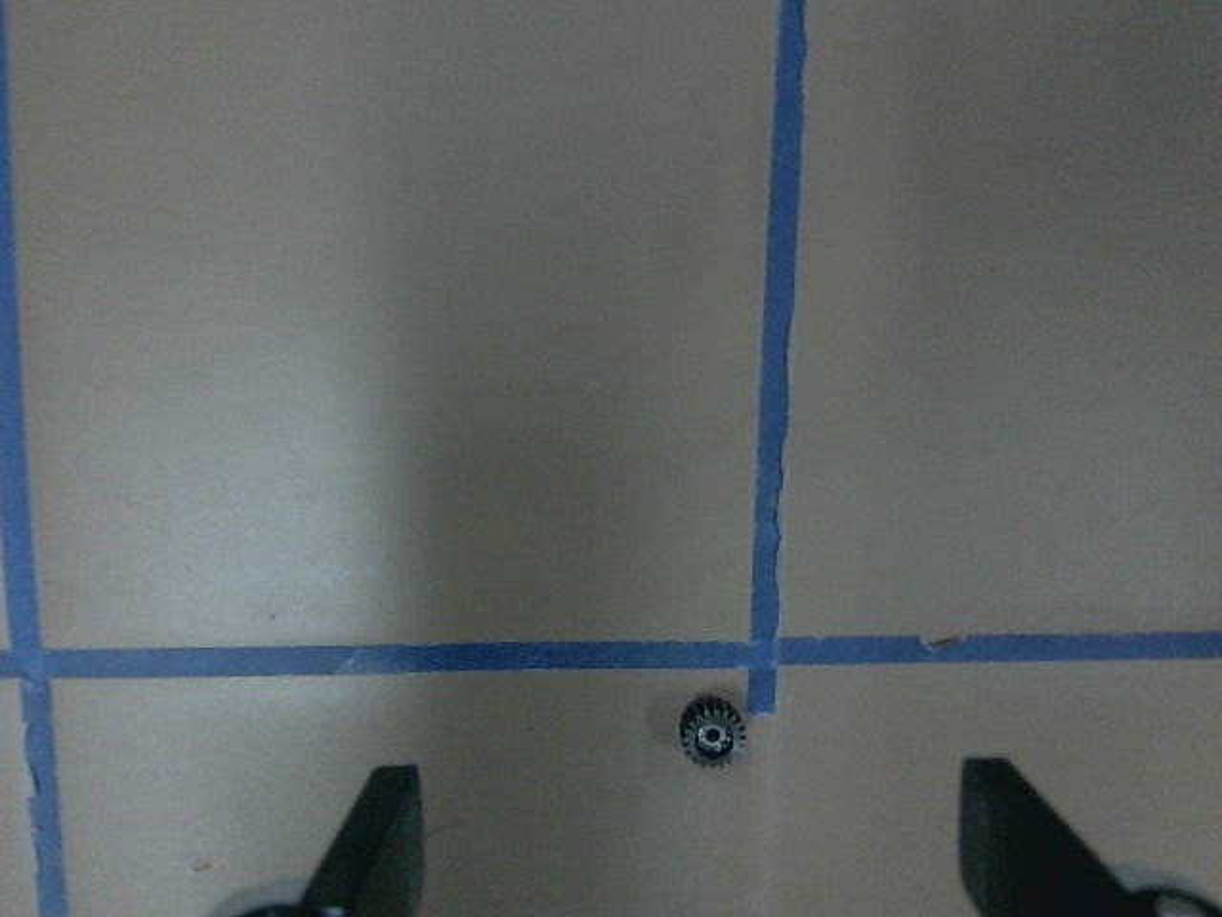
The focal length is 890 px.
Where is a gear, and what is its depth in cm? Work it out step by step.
Location: (711, 725)
Endpoints: (713, 696), (713, 767)
Apparent size = 767 - 696 = 71 px
True size ~ 2.4 cm
Distance from the camera = focal length * true size / apparent size = 890 * 2.4 / 71 = 30.1 cm
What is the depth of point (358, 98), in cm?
27.3
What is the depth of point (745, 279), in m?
0.29
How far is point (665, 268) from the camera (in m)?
0.28
